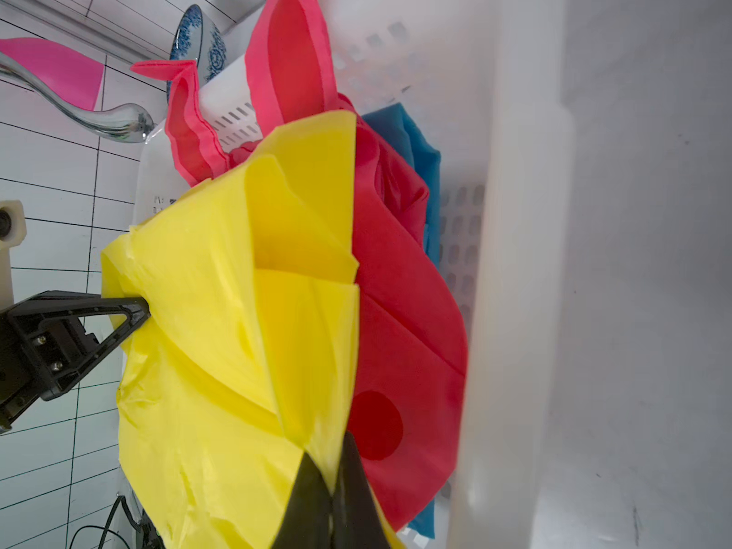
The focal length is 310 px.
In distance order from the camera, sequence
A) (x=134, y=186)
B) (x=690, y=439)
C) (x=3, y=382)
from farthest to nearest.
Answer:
1. (x=134, y=186)
2. (x=3, y=382)
3. (x=690, y=439)

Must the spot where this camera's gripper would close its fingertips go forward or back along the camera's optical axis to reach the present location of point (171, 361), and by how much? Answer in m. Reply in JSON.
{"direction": "forward", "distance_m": 0.073}

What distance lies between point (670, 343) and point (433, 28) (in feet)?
0.508

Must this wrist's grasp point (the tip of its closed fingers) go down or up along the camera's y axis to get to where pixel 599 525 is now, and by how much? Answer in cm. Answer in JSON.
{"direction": "down", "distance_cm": 5.2}

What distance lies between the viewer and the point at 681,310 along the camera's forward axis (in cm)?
13.7

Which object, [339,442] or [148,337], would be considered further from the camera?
[148,337]

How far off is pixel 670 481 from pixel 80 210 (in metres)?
0.776

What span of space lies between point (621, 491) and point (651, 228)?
105 mm

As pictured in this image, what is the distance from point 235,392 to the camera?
0.402 feet

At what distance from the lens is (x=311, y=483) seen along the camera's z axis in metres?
0.071

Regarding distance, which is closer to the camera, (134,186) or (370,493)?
(370,493)

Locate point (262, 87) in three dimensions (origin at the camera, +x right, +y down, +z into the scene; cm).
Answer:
(-4.9, -8.2, 14.1)

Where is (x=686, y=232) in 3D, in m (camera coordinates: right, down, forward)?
(0.127, -0.016, 0.138)

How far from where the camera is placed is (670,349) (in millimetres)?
138

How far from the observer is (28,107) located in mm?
445

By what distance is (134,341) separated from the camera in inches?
8.06

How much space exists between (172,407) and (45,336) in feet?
0.328

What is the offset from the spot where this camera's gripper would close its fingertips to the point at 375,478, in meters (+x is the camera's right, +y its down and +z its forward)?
(0.013, 0.033, 0.041)

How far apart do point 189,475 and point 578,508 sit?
0.185 metres

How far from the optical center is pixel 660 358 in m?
0.140

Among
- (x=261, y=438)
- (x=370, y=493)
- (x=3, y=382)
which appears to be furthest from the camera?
(x=3, y=382)

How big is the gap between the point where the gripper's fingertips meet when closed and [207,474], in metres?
0.080

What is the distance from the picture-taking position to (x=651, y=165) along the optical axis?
146mm

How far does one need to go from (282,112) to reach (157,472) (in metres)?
0.203

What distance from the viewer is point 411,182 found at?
142 mm

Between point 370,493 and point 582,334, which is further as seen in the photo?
point 582,334

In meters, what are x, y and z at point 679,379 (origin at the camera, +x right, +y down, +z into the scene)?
(0.124, 0.039, 0.136)
